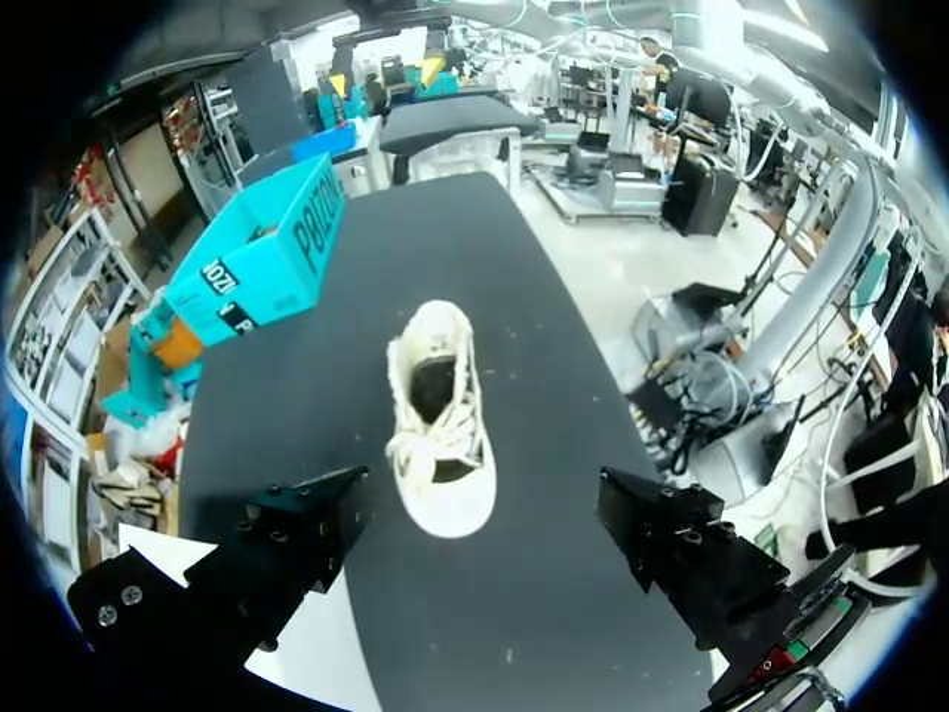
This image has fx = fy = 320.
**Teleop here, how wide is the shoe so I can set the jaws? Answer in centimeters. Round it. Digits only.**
8

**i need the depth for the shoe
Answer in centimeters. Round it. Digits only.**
26

